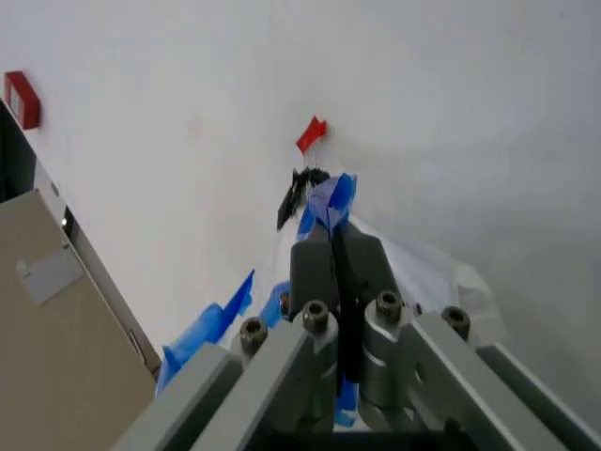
From where the picture was taken, point 143,144 is about 0.683 m away.
Measured in 3D, the distance from point 44,254 to point 143,144 is 1.992 m.
The picture puts point 432,227 at a depth of 0.432 m.
